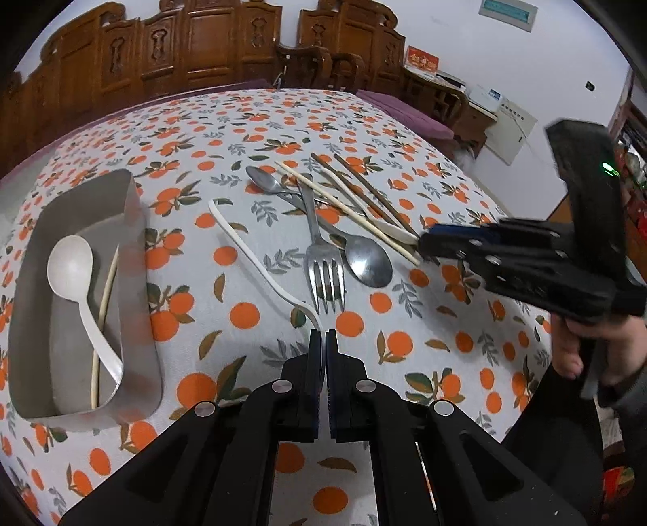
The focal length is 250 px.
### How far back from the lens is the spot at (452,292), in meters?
0.222 m

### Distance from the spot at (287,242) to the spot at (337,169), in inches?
5.9 in

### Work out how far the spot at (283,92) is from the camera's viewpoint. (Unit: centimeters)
51.1 cm

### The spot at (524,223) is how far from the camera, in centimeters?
15.0 cm

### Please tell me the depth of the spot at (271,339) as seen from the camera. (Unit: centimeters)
16.4 cm

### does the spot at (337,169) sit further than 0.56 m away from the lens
No

